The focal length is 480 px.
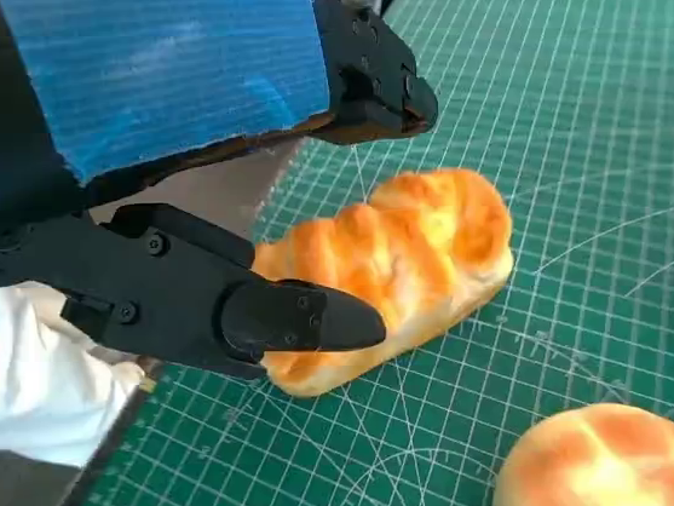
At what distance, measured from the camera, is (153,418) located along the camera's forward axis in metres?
0.189

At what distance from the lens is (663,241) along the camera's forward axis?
20.3 cm

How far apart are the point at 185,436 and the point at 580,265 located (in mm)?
177

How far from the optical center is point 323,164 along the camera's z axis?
0.256 m

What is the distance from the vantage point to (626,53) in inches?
10.87

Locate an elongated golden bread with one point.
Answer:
(397,263)

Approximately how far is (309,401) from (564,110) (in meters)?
0.204

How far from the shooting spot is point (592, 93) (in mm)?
261

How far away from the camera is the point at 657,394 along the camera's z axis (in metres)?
0.169

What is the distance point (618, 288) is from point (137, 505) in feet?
0.672

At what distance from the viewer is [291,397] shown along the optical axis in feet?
0.607

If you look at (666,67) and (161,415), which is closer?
(161,415)

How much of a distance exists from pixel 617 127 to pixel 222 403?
236mm

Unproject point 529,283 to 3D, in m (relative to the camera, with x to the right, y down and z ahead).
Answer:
(0.082, 0.013, 0.200)

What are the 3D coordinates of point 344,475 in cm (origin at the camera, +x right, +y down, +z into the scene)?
(0.3, 7.8, 16.7)

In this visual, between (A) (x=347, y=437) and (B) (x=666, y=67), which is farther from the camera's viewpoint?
(B) (x=666, y=67)

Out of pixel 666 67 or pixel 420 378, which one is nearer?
pixel 420 378

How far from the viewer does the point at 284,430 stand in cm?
17.9

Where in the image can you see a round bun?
[615, 473]
